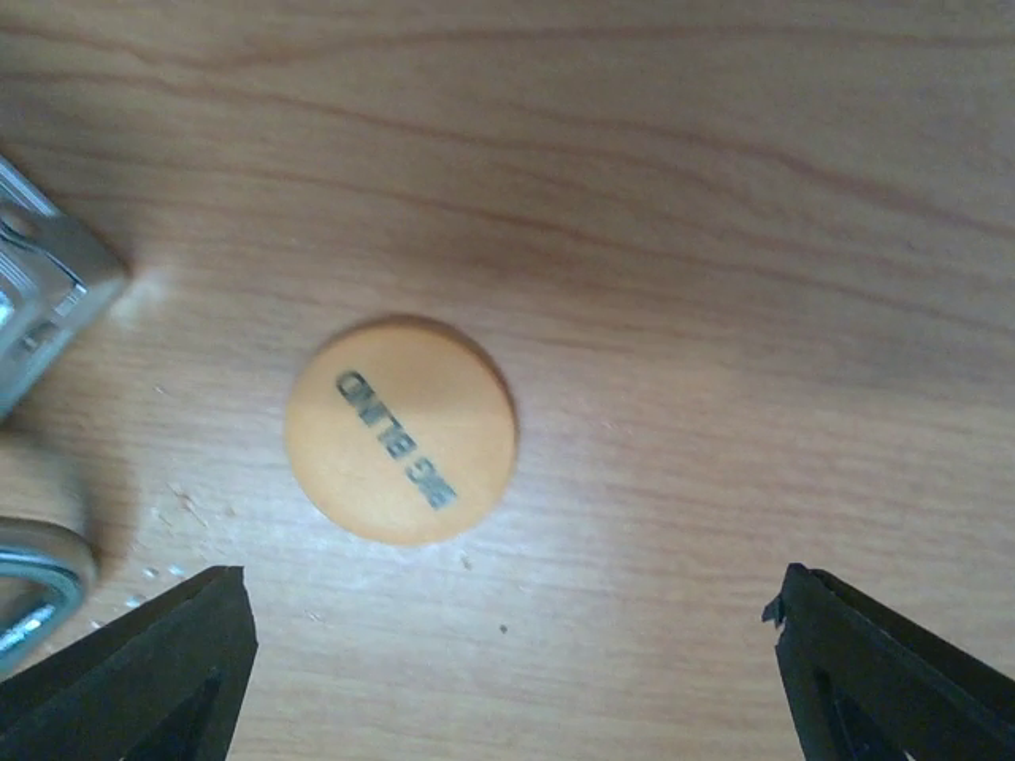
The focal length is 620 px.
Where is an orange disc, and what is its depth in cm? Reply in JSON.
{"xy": [400, 416], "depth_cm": 13.0}
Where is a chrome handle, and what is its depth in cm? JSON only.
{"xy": [48, 555], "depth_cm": 12.7}
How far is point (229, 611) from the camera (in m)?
0.09
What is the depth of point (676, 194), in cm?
11.6
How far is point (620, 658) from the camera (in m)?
0.15
